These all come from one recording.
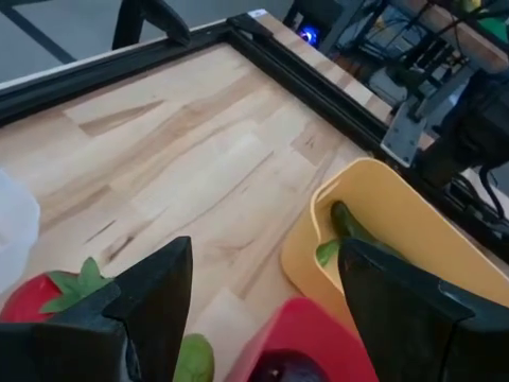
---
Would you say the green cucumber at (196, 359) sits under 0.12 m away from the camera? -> No
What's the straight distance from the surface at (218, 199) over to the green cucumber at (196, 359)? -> 0.160 m
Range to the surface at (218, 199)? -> 0.336 m
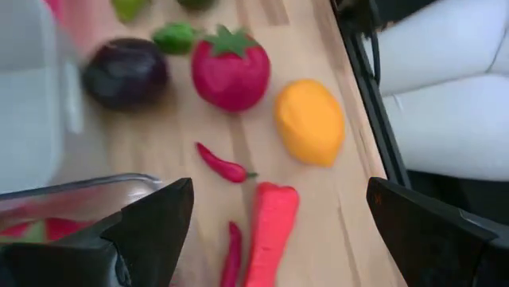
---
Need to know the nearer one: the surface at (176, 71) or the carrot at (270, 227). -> The carrot at (270, 227)
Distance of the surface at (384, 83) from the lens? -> 0.504 m
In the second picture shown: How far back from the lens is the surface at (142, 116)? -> 0.238 m
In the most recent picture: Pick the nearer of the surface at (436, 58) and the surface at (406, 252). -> The surface at (406, 252)
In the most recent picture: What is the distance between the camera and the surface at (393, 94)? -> 0.498 m
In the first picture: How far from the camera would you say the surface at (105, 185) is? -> 0.288 m
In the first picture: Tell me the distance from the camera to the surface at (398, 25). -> 2.746 m
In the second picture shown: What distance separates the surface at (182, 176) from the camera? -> 0.230 m
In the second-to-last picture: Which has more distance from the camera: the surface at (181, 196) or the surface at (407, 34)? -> The surface at (407, 34)
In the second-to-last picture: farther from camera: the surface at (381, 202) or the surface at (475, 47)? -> The surface at (475, 47)
